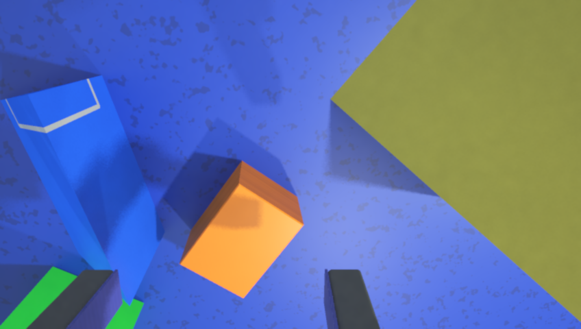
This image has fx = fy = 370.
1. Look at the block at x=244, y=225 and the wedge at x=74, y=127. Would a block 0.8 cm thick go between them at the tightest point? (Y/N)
Y
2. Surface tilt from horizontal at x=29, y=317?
~90 degrees
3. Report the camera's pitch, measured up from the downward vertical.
~20 degrees
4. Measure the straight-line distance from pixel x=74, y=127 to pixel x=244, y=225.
~7.8 cm
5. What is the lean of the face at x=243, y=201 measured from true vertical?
~90 degrees
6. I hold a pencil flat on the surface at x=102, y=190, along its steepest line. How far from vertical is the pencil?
~0 degrees
